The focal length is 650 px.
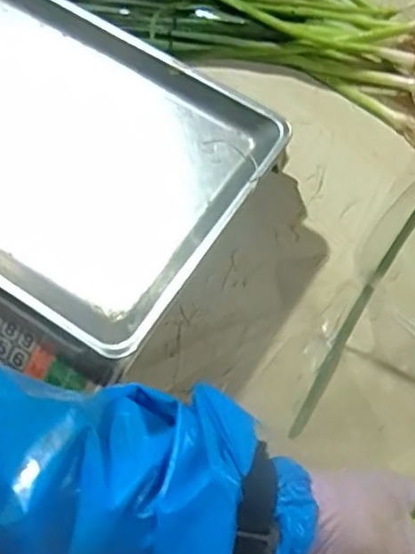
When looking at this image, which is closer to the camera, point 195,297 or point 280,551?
point 280,551

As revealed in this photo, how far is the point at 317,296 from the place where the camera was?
58.5 centimetres

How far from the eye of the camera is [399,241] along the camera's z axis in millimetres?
602

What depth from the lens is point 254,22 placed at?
0.665 meters

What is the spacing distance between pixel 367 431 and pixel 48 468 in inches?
12.16

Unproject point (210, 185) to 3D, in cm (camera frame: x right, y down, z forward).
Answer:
(0.3, -7.5, 53.3)

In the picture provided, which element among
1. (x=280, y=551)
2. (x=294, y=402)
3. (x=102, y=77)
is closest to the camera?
(x=280, y=551)

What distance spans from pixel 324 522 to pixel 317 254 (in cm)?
29.0

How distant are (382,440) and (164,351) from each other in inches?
7.84

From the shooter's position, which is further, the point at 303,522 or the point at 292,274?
the point at 292,274

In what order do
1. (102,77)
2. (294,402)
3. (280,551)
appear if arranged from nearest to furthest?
(280,551) < (294,402) < (102,77)

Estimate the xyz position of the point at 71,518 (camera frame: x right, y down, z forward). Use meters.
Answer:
(-0.064, 0.113, 0.314)

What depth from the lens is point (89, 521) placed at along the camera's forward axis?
316mm

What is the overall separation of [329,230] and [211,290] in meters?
0.128

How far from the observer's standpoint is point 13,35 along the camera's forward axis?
0.585 m

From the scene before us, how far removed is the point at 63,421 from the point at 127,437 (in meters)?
0.037

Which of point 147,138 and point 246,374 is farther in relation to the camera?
point 147,138

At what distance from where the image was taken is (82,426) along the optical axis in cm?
32.3

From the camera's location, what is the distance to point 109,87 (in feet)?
2.088

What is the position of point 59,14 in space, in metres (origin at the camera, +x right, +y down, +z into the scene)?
(-0.136, -0.242, 0.601)

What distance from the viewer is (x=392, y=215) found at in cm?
61.3

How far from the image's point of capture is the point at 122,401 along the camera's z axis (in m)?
0.361

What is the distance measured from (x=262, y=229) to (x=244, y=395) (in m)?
0.157
